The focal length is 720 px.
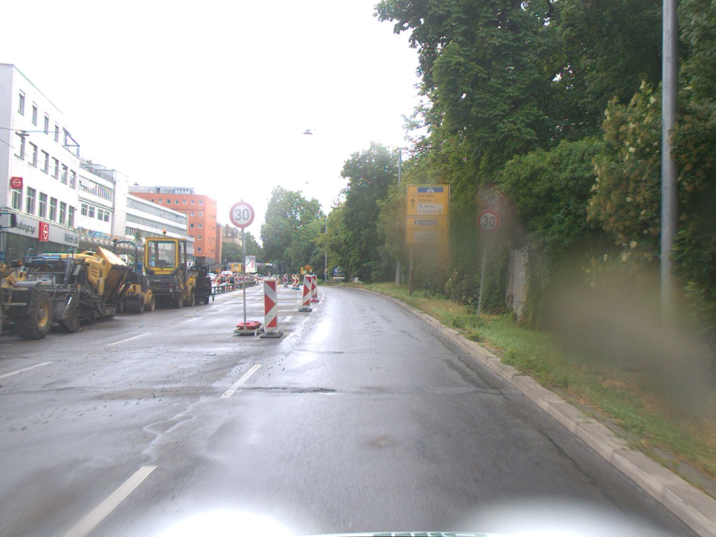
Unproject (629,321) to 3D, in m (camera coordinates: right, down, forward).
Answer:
(5.43, 1.01, 14.18)

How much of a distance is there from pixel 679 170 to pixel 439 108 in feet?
54.4

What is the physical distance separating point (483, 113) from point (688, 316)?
14140mm

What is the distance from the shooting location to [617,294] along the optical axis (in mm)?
13887

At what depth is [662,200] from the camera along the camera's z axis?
13340mm

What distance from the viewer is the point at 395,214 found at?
5010 cm

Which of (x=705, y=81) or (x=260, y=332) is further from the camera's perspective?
(x=260, y=332)

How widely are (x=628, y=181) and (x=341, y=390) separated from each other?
7989 mm

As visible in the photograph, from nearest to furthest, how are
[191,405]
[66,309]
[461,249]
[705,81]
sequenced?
[191,405]
[705,81]
[66,309]
[461,249]

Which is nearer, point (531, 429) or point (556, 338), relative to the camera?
point (531, 429)

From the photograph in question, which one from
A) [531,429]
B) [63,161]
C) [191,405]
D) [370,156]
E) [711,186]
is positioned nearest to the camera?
[531,429]

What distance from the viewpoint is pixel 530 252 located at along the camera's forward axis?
1897cm

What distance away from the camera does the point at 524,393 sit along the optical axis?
354 inches

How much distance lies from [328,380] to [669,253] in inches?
276

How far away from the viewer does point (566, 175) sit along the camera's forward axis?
16105 millimetres

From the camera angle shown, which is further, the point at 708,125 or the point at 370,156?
the point at 370,156

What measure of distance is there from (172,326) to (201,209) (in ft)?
14.1

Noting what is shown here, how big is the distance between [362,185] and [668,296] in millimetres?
58098

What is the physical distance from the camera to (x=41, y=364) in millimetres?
11731

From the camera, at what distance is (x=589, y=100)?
2235 centimetres

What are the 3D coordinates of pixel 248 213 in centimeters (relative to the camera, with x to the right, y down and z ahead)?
(-252, -120, 1670)

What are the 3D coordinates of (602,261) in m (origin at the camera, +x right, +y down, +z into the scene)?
(5.61, -0.16, 16.33)

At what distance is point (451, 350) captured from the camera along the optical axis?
1363 centimetres
